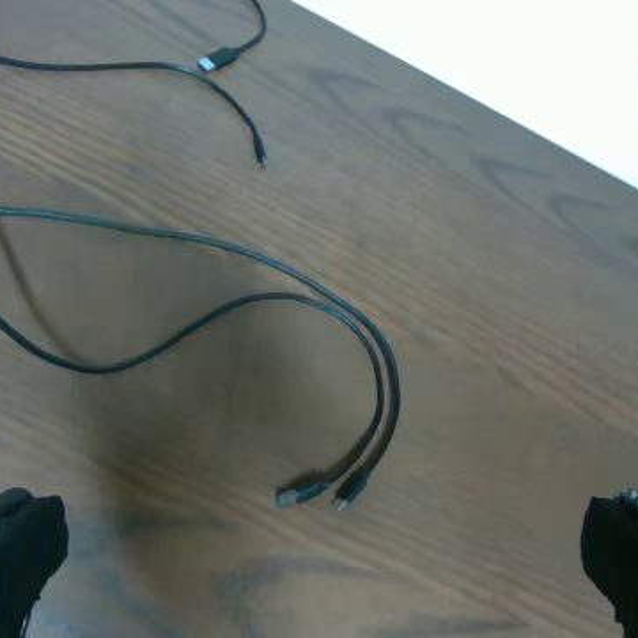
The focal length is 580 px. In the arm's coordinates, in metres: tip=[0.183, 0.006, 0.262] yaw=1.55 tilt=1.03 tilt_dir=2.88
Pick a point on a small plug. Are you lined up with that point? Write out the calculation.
Small plug: at (307, 486)
Where the gripper would land if lowered straight down: (139, 609)
Offset right in the picture ≈ 0.094 m
Offset up in the picture ≈ 0.076 m
Picture right, in the arm's axes = (cos(yaw), sin(yaw)) = (cos(1.55), sin(1.55)) = (0.021, 1.000)
Picture up, in the arm's axes = (-sin(yaw), cos(yaw)) = (-1.000, 0.021)
Move = offset right × picture right + offset up × picture up = 0.094 × (0.021, 1.000) + 0.076 × (-1.000, 0.021) = (-0.074, 0.096) m
Target = tip + move = (0.183, 0.006) + (-0.074, 0.096) = (0.109, 0.102) m
Length of the move = √((-0.074)² + 0.096²) = 0.121 m
Lined up (within 0.02 m)? 0.121 ≥ 0.02, so no
